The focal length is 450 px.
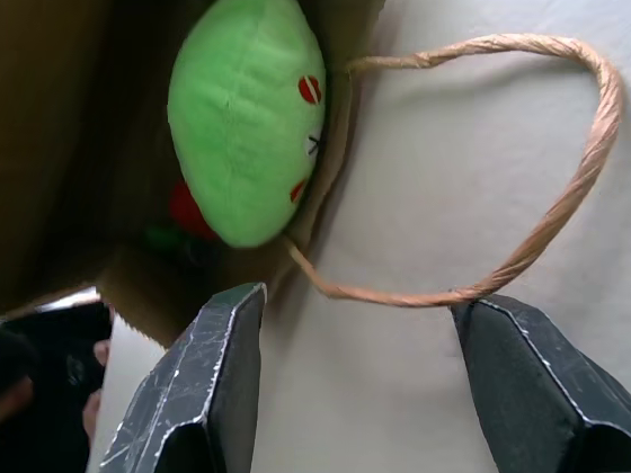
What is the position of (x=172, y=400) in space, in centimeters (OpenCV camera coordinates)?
(-2.0, 2.2, 6.0)

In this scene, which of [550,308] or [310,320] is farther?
[310,320]

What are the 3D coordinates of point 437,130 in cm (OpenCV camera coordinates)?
(3.6, -3.1, 13.0)

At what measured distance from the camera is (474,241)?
0.365 feet

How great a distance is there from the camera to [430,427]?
10.9cm

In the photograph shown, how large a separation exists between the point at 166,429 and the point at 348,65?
13.9cm

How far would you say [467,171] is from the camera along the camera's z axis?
118 millimetres

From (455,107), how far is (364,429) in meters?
0.097

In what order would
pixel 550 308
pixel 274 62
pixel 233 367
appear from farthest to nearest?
pixel 274 62 → pixel 550 308 → pixel 233 367

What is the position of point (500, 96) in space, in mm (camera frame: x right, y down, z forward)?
(47, -36, 113)

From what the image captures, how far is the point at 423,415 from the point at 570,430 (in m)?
0.056

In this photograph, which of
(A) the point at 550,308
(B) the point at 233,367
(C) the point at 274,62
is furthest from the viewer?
(C) the point at 274,62

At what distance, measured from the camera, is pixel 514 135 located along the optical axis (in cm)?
10.8

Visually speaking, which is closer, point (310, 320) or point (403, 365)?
point (403, 365)

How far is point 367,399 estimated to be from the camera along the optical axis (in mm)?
132

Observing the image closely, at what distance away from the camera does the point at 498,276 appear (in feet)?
0.283

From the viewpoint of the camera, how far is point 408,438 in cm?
11.4

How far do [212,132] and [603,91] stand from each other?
0.108 m

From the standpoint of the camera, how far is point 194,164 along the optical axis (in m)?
0.153

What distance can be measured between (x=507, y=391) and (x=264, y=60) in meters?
0.116

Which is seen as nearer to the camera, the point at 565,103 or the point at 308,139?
the point at 565,103

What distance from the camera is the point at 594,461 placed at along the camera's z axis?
5.9cm

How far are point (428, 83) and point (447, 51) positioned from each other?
0.014 meters
